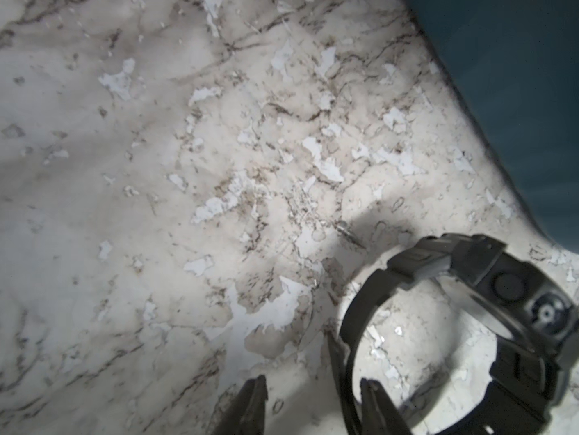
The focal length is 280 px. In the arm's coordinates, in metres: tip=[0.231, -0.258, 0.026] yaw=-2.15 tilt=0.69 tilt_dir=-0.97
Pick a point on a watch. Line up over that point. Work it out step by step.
Watch: at (494, 286)
Going straight down, the gripper lands at: (300, 379)
Gap right in the picture ~ 0.050 m
Gap up in the picture ~ 0.033 m
Picture right, in the arm's axes = (cos(yaw), sin(yaw)) = (cos(-2.15), sin(-2.15)) = (-0.547, -0.837)
Picture up, in the arm's axes = (-sin(yaw), cos(yaw)) = (0.837, -0.547)
Move = gap right * picture right + gap up * picture up = 0.050 * (-0.547, -0.837) + 0.033 * (0.837, -0.547) = (0.000, -0.060) m
New position = tip + move = (0.231, -0.258) + (0.000, -0.060) = (0.231, -0.318) m
Length of the move = sqrt(0.000**2 + (-0.060)**2) = 0.060 m
Lined up already (within 0.02 m)? 0.060 >= 0.02, so no
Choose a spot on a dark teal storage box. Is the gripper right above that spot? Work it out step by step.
Dark teal storage box: at (546, 54)
Going straight down, the gripper lands at: (300, 379)
Gap right in the picture ~ 0.077 m
Gap up in the picture ~ 0.110 m
Picture right, in the arm's axes = (cos(yaw), sin(yaw)) = (cos(-2.15), sin(-2.15)) = (-0.547, -0.837)
Picture up, in the arm's axes = (-sin(yaw), cos(yaw)) = (0.837, -0.547)
Move = gap right * picture right + gap up * picture up = 0.077 * (-0.547, -0.837) + 0.110 * (0.837, -0.547) = (0.050, -0.125) m
New position = tip + move = (0.231, -0.258) + (0.050, -0.125) = (0.281, -0.383) m
Length of the move = sqrt(0.050**2 + (-0.125)**2) = 0.135 m
Lined up (within 0.02 m)? 0.135 >= 0.02, so no
